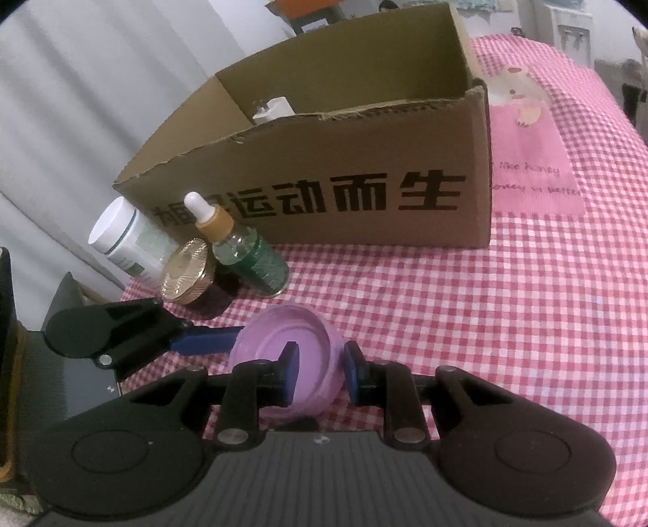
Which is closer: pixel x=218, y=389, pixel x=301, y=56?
Pixel x=218, y=389.
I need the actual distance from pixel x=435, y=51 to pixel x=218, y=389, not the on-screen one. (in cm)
32.2cm.
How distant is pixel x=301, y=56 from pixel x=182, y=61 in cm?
118.4cm.
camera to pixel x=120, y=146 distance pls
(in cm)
93.3cm.
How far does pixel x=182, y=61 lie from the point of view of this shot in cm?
100.1cm.
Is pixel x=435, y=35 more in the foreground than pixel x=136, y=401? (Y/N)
N.
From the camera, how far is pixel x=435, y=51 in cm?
22.2cm.
